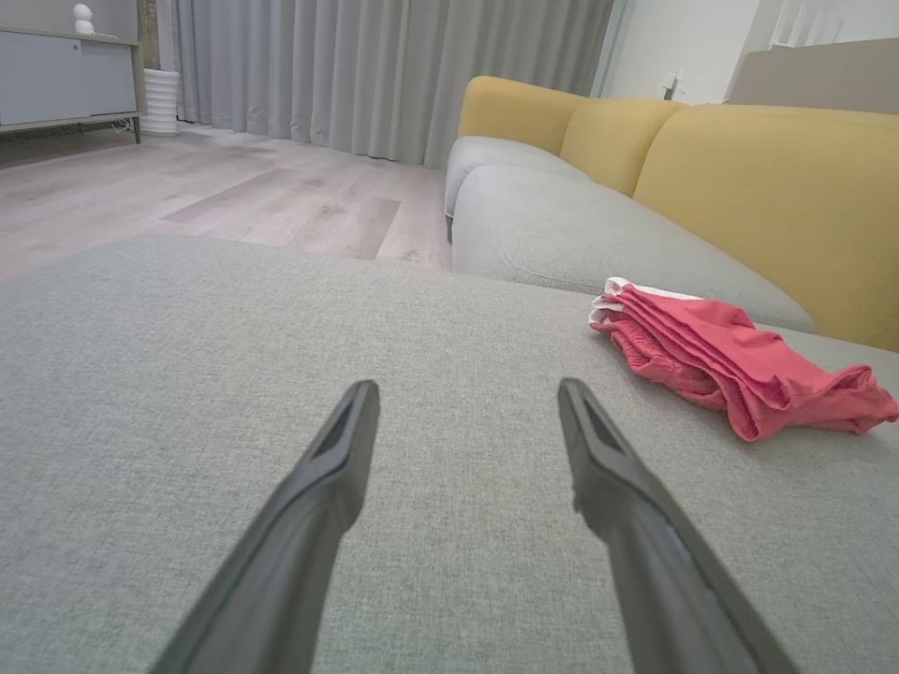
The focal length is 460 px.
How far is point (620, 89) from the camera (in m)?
2.824
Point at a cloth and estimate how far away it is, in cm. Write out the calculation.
Position in the image: (687, 338)
Opposite edges: (592, 305), (867, 430)
Span in pixels = sqrt((867 - 592)^2 + (430 - 305)^2) = 302 px
True span ≈ 20.9 cm
Distance from the camera = focal length * true span / span in pixels = 460 * 20.9 / 302 = 31.8 cm
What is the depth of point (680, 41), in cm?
214.3
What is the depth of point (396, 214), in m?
2.147
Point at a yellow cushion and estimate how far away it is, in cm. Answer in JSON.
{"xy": [612, 127], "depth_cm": 195.7}
